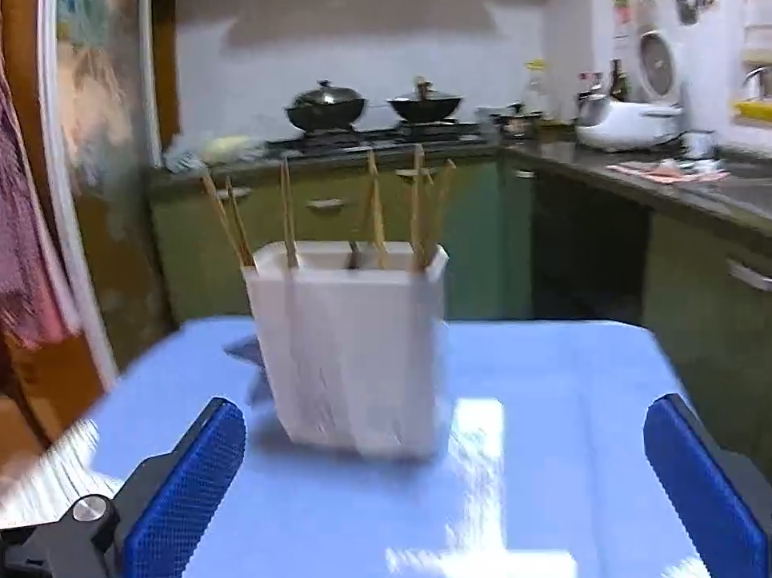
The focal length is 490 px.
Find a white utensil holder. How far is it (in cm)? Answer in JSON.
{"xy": [352, 352], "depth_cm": 33.9}
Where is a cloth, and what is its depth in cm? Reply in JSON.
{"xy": [18, 269], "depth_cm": 90.8}
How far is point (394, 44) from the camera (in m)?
2.055
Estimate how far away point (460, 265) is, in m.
1.881
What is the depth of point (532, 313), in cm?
167.1
